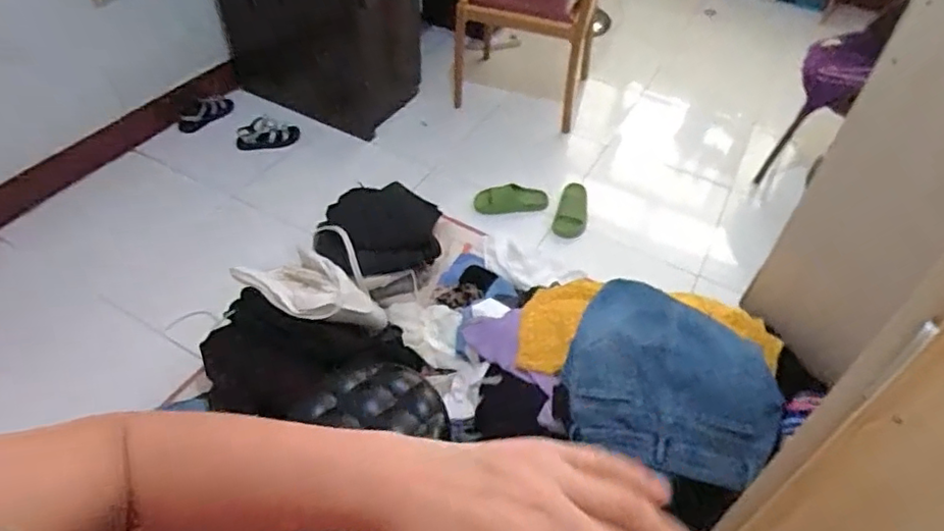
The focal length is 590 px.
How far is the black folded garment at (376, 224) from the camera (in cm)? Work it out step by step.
Opposite edges: (312, 244), (440, 244)
Real size ≈ 37.5 cm
Size in the image = 440 - 312 = 128 px
Distance from the camera = focal length * real size / size in the image = 590 * 37.5 / 128 = 172.9 cm
